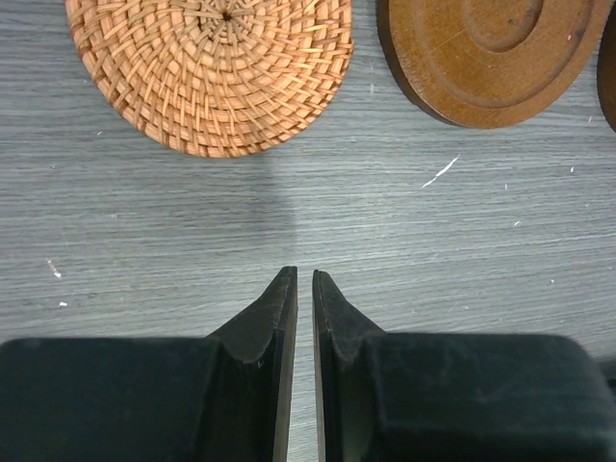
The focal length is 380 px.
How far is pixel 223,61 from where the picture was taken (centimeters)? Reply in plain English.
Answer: The estimated depth of pixel 223,61 from the camera is 14.8 centimeters.
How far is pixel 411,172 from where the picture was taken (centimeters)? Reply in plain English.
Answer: The estimated depth of pixel 411,172 from the camera is 18.7 centimeters.
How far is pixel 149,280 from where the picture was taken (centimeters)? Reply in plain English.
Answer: The estimated depth of pixel 149,280 from the camera is 17.4 centimeters.
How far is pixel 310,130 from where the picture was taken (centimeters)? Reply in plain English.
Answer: The estimated depth of pixel 310,130 from the camera is 16.9 centimeters.
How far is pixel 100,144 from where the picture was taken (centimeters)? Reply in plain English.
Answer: The estimated depth of pixel 100,144 from the camera is 15.1 centimeters.
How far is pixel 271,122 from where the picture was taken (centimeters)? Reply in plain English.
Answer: The estimated depth of pixel 271,122 from the camera is 15.9 centimeters.
